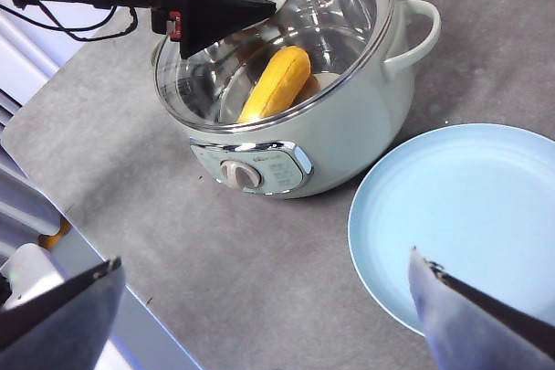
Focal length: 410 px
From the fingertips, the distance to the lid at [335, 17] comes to three hundred seventy-two millimetres.
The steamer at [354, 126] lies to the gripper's right.
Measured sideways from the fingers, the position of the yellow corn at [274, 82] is five millimetres to the right.
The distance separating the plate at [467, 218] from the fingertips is two hundred eighty-two millimetres.
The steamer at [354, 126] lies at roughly three hundred fifty-three millimetres from the camera.
